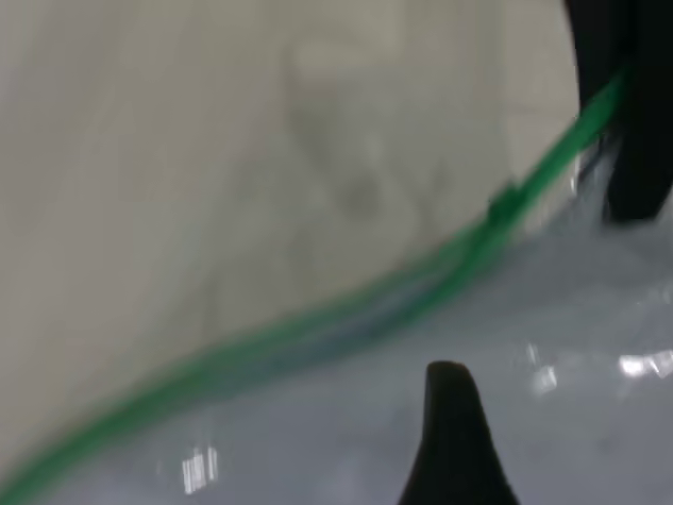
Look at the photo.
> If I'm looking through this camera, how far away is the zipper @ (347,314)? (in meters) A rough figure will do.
0.34 meters
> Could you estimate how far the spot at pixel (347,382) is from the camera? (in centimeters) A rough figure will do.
33 centimeters
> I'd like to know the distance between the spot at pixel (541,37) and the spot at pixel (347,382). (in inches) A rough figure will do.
10 inches
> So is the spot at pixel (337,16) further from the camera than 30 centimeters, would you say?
yes
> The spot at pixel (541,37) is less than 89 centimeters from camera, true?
yes
